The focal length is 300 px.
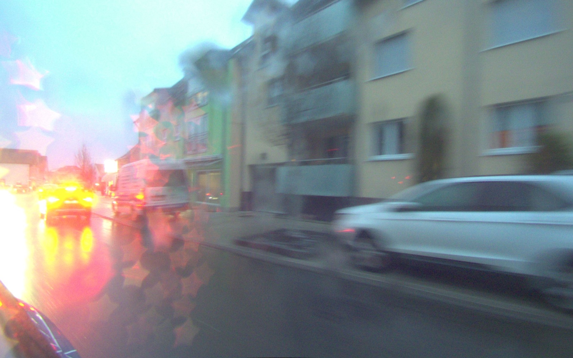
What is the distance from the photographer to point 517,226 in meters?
3.81

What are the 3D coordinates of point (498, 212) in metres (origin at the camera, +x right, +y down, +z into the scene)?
(2.89, 0.45, 3.98)

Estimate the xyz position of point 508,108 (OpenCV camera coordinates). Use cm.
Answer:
(591, -176, 777)

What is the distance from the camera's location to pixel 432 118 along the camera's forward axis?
8.16 meters

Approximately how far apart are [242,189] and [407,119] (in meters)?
8.90

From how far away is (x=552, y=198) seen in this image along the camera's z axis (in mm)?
3659

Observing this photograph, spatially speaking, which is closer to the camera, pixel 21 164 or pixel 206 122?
pixel 206 122

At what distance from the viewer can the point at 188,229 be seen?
12.8 meters

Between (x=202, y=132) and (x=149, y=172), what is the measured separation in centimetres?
629

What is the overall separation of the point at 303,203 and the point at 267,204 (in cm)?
286

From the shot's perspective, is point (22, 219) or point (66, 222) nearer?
point (66, 222)

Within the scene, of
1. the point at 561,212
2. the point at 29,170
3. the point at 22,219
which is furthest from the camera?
the point at 29,170

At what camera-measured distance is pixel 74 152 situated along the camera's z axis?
36.9 meters

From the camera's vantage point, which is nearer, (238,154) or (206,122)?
(238,154)

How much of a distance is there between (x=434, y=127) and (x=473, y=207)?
453cm

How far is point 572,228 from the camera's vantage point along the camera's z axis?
3.46 meters

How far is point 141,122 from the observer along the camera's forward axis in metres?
27.5

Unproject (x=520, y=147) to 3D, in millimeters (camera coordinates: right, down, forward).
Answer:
(6025, -754, 7524)

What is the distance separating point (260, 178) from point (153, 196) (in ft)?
19.0

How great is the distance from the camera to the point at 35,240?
8.36 metres

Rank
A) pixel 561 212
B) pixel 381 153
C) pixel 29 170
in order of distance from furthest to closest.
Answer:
pixel 29 170 → pixel 381 153 → pixel 561 212

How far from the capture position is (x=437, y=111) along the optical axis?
26.7 ft

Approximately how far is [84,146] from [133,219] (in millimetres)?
30944
